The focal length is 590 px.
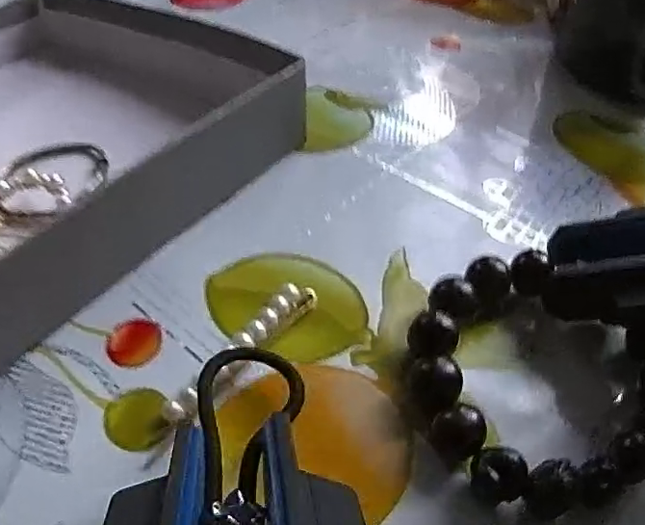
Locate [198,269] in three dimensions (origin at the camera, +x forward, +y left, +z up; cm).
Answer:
(18.8, 4.0, -0.2)

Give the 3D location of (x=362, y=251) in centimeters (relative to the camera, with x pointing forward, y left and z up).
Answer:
(19.6, -1.3, 0.4)

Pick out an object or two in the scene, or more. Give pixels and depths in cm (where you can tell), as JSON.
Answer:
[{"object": "dark bead bracelet", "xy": [535, 389]}, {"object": "pearl hair tie", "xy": [25, 206]}, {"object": "pearl hair clip", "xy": [266, 322], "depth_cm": 16.9}, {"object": "black elastic hair tie", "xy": [248, 375]}, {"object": "grey box", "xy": [208, 129], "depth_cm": 18.3}]

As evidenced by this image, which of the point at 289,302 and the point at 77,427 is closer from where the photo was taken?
the point at 77,427

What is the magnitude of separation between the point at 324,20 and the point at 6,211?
0.723 ft

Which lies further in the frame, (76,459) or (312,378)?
(312,378)

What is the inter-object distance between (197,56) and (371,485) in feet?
0.643

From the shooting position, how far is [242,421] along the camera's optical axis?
0.150m

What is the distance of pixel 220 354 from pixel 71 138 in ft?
0.469

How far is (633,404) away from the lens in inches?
6.14

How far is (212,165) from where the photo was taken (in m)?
0.194

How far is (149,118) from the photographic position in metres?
0.247

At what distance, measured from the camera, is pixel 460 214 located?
213 millimetres

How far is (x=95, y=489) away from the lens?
5.21 inches

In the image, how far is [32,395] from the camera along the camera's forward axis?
150 mm

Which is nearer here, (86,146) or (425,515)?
(425,515)

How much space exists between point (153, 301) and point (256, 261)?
3.6 centimetres

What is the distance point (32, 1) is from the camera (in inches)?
11.21
